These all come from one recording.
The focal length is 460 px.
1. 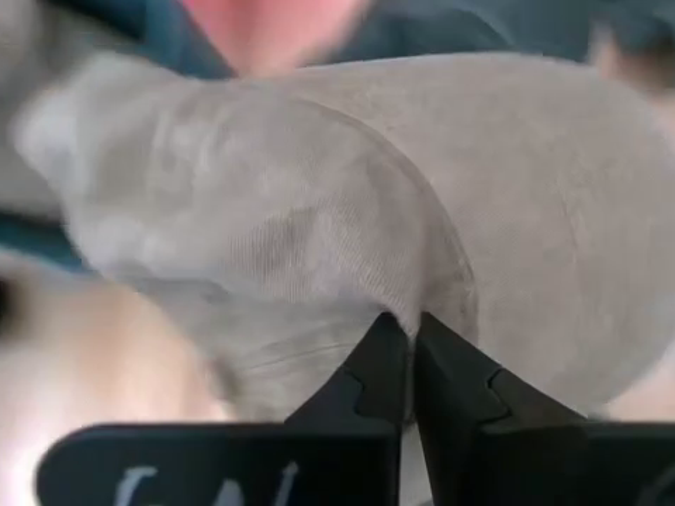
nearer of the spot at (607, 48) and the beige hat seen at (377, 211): the beige hat seen at (377, 211)
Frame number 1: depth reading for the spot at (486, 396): 64 millimeters
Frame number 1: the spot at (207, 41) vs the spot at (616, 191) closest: the spot at (616, 191)
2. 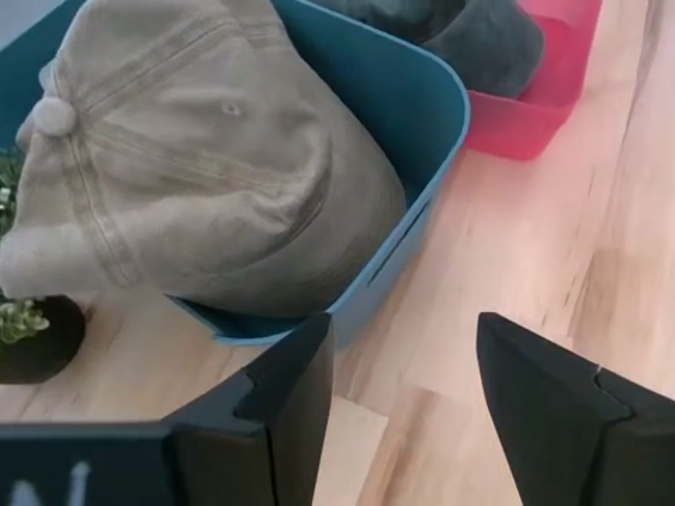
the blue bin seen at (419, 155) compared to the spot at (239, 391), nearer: the spot at (239, 391)
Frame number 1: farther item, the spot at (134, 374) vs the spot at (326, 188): the spot at (134, 374)
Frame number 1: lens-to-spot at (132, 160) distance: 130 millimeters
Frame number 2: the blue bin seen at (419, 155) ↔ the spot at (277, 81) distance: 119 millimeters
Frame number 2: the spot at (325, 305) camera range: 297 millimeters
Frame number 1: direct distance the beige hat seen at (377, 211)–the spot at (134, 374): 322 millimeters
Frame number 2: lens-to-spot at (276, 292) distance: 265 millimeters
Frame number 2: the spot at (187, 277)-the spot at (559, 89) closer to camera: the spot at (187, 277)
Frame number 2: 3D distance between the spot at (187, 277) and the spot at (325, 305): 104 millimeters
